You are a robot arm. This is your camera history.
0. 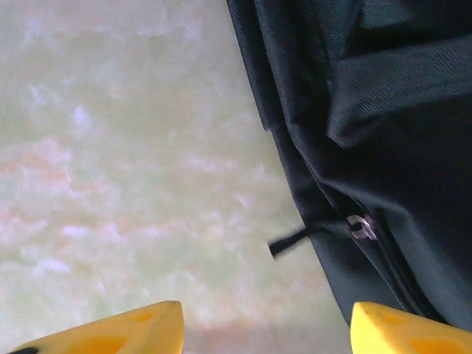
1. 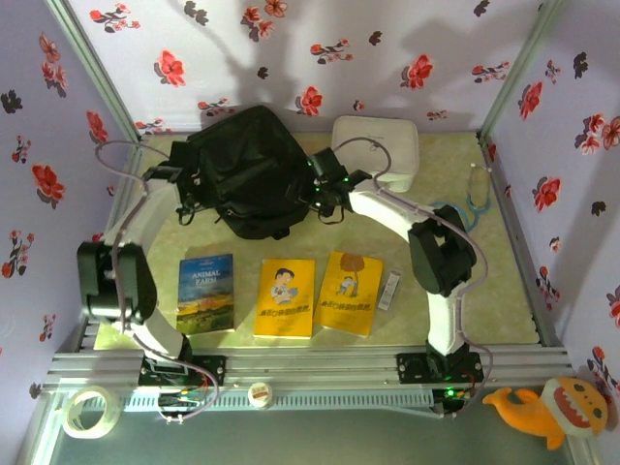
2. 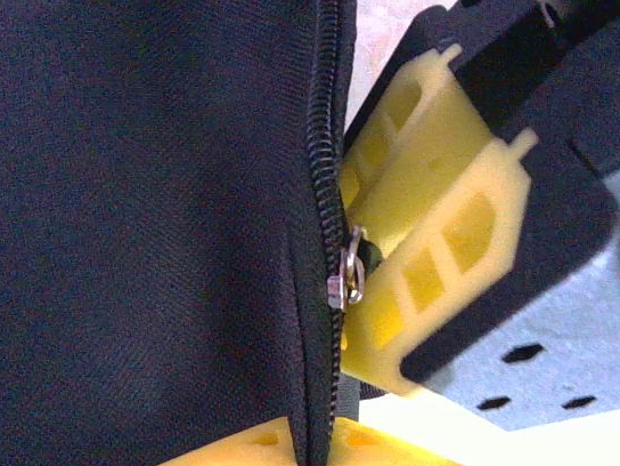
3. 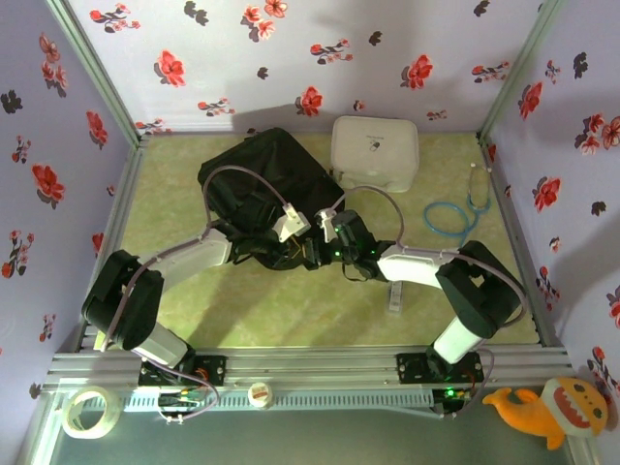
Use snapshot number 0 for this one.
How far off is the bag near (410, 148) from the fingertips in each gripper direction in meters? 0.084 metres to the right; 0.005 metres up; 0.112 metres forward.
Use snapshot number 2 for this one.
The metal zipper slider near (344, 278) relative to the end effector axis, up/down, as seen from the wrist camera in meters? 0.032 metres up.
